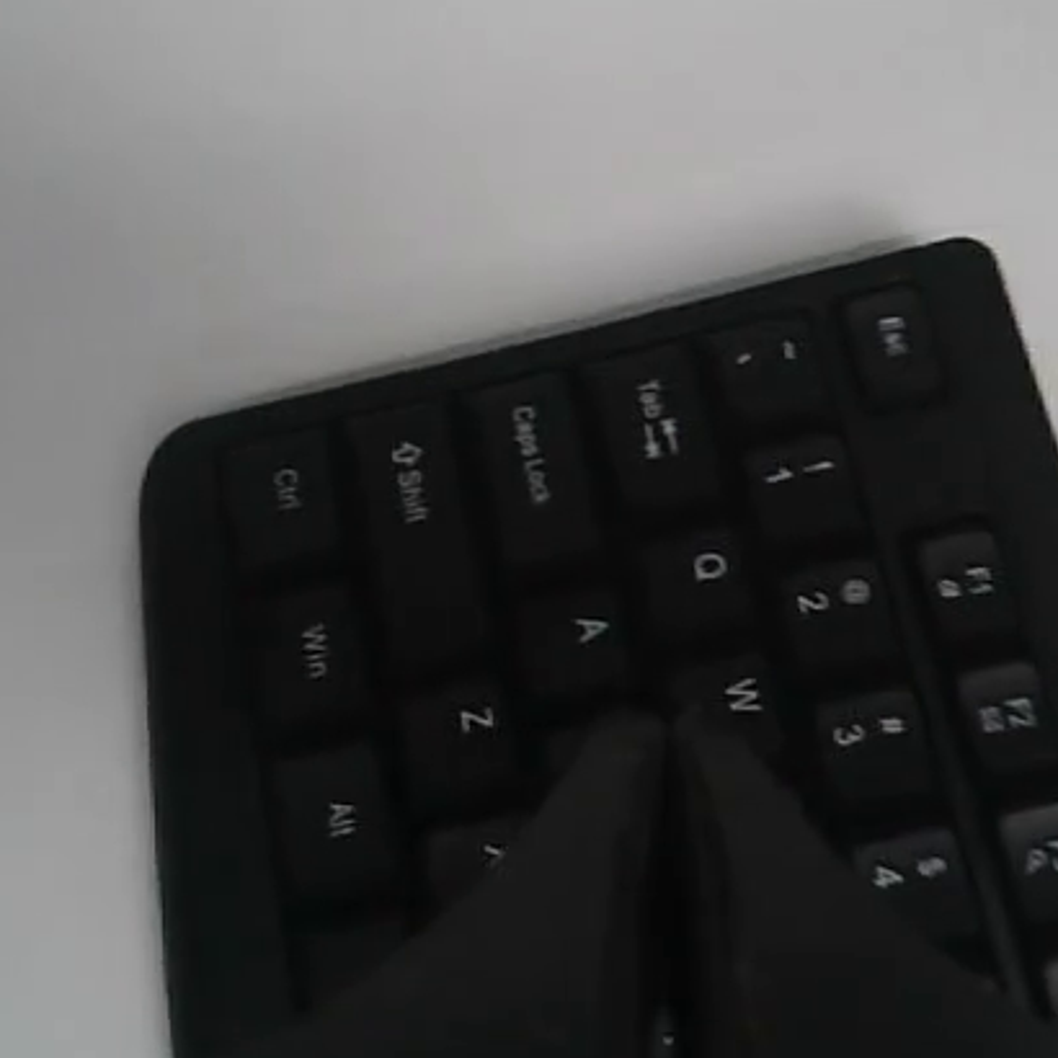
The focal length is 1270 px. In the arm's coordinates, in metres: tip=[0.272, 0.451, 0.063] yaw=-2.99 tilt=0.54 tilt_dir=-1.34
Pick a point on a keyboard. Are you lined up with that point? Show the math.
Keyboard: pixel (424, 594)
Where the gripper would land: (675, 822)
Offset right in the image: about -0.037 m
Offset up in the image: about 0.033 m
Image right, in the arm's axes = (cos(yaw), sin(yaw)) = (cos(-2.99), sin(-2.99)) = (-0.989, -0.151)
Image up, in the arm's axes = (-sin(yaw), cos(yaw)) = (0.151, -0.989)
Move = offset right * image right + offset up * image up = -0.037 * (-0.989, -0.151) + 0.033 * (0.151, -0.989) = (0.042, -0.027) m
Target = tip + move = (0.272, 0.451) + (0.042, -0.027) = (0.314, 0.424) m
Length of the move = sqrt(0.042^2 + (-0.027)^2) = 0.050 m
Lined up (within 0.02 m)? 0.050 >= 0.02, so no
